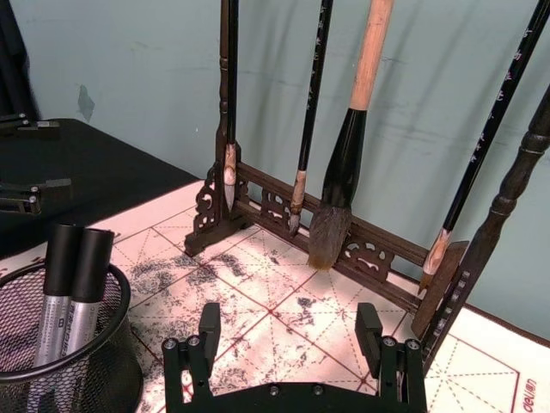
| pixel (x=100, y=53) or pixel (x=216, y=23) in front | pixel (x=216, y=23) |
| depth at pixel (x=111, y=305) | 0.231m |
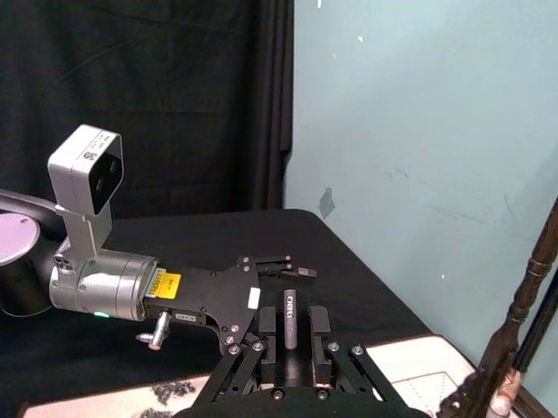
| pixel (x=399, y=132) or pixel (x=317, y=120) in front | pixel (x=399, y=132) |
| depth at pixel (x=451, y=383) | 0.382m |
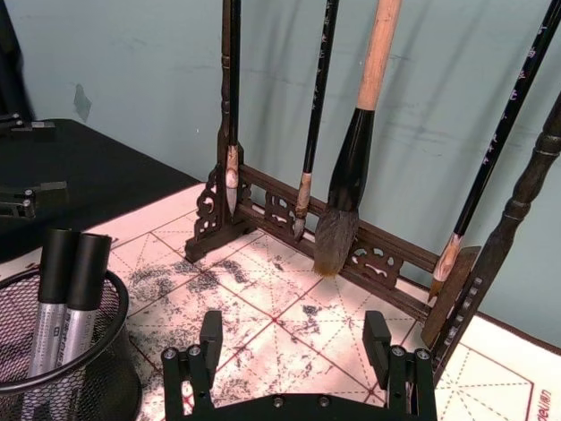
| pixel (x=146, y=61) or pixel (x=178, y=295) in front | pixel (x=178, y=295) |
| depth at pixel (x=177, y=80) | 0.511m |
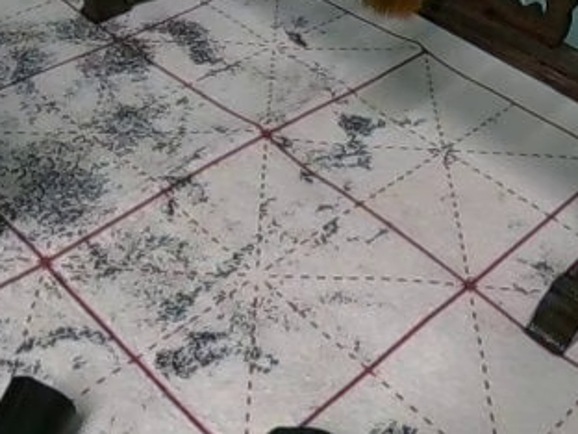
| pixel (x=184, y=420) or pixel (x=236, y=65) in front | pixel (x=184, y=420) |
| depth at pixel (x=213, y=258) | 0.245m |
